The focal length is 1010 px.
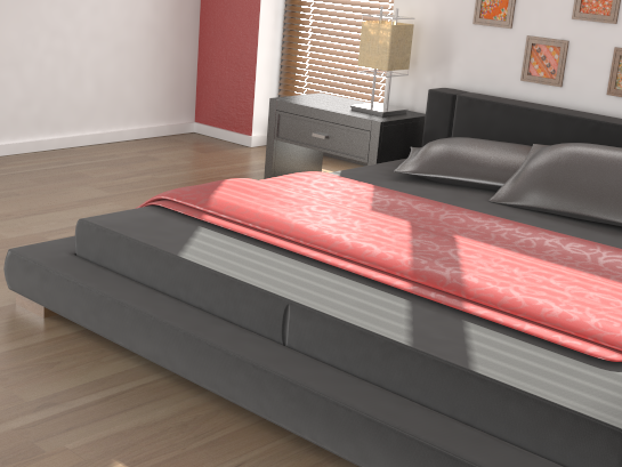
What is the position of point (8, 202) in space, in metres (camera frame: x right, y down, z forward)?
(-1.34, -0.14, 4.42)

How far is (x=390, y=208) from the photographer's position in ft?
11.5

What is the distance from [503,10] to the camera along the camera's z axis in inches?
183

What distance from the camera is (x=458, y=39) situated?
4840mm

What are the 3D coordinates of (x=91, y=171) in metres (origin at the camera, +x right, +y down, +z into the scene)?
(-1.11, -0.31, 5.09)

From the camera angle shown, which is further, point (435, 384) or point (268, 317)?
point (268, 317)

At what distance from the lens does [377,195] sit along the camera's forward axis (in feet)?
12.0

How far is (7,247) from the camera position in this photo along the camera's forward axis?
3822mm

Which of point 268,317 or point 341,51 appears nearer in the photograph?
point 268,317

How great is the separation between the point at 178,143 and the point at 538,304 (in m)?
3.64

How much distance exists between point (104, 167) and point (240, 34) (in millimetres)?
1260

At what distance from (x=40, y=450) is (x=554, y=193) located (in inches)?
83.3

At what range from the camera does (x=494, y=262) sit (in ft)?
9.61

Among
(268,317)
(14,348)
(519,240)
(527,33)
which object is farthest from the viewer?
(527,33)

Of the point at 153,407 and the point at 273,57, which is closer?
the point at 153,407

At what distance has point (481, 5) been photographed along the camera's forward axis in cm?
472

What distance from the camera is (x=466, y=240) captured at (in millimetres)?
3208

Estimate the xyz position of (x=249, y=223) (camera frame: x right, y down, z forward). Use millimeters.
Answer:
(-194, -32, 3168)

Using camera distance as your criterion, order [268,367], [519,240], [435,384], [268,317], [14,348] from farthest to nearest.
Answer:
[519,240], [14,348], [268,317], [268,367], [435,384]

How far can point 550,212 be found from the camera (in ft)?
12.1

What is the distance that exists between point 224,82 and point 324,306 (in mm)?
3655

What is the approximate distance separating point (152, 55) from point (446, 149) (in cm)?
242

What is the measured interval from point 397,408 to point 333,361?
10.2 inches
